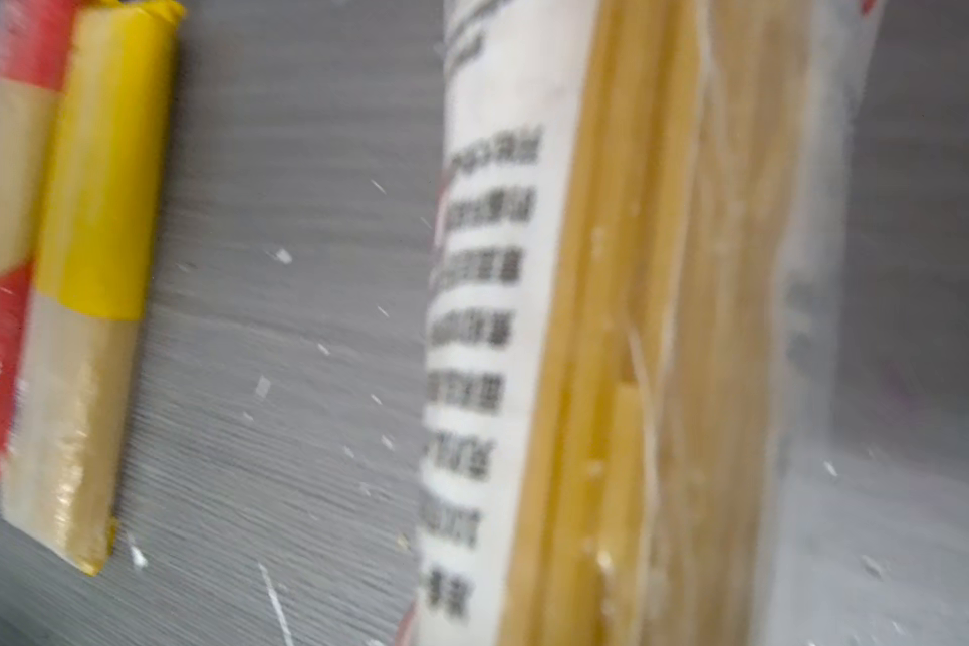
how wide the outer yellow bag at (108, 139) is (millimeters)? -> roughly 60mm
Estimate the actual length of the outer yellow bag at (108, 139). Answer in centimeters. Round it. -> It comes to about 26cm.
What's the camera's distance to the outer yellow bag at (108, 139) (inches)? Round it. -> It's about 13in away.
